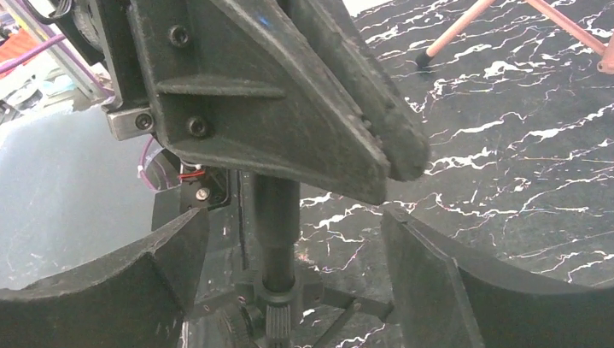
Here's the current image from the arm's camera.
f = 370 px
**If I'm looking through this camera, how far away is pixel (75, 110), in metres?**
Somewhere near 0.734 m.

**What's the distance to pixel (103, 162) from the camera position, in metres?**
Looks like 0.604 m.

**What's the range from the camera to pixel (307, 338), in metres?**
It's about 0.355 m away.

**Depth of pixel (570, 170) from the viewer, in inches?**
I'd say 15.2 in.

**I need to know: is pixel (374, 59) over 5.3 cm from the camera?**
yes

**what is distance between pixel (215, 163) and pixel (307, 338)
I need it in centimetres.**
About 28.6 cm apart.

